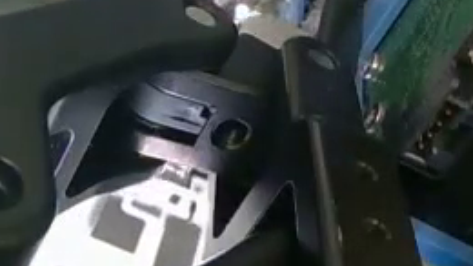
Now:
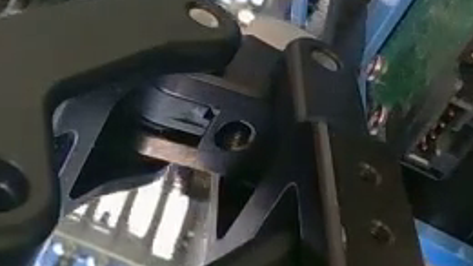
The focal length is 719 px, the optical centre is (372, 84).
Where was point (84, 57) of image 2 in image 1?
on the gripper
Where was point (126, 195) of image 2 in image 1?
hidden
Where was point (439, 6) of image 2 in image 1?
moved
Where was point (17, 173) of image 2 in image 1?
on the gripper
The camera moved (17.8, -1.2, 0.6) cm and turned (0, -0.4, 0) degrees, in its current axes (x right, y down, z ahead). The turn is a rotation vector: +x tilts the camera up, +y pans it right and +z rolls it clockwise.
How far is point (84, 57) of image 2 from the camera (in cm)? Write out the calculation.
Same point in image 1: it moves with the camera, so can't triangulate
Depth ≈ 8.3 cm
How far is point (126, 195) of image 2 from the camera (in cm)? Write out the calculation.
Same point in image 1: hidden, so can't triangulate
Depth ≈ 47.5 cm
